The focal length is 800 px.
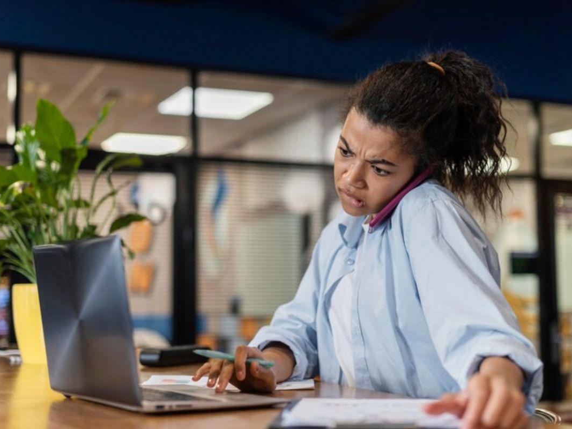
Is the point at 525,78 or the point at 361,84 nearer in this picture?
the point at 361,84

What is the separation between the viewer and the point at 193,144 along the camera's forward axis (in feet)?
16.3

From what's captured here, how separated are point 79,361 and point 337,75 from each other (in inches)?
166

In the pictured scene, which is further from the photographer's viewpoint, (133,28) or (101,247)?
(133,28)

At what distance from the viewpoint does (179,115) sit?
16.4 ft

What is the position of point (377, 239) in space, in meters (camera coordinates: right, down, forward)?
(0.18, 0.05, 1.58)

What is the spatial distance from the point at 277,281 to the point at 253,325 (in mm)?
323

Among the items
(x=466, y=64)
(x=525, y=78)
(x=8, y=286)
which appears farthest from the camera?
(x=525, y=78)

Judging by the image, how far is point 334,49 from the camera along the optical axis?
525 cm

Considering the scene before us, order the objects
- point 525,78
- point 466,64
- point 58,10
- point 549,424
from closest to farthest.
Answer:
point 549,424 → point 466,64 → point 58,10 → point 525,78

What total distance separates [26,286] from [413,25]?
3.96 meters

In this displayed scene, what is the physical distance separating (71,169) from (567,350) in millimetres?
4512

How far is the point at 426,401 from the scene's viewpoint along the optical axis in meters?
1.12

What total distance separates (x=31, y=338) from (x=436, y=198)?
4.06 ft

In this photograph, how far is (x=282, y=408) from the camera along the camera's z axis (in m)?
1.16

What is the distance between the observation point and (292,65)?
5.13 metres

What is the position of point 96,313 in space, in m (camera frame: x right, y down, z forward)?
(-0.27, 0.14, 1.15)

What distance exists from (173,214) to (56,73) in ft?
3.54

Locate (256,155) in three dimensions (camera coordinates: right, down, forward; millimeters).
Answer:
(-190, -382, 5190)

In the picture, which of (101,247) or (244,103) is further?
(244,103)

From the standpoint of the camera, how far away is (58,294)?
4.22ft

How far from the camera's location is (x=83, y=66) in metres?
4.75

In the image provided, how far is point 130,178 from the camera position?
4.85 meters
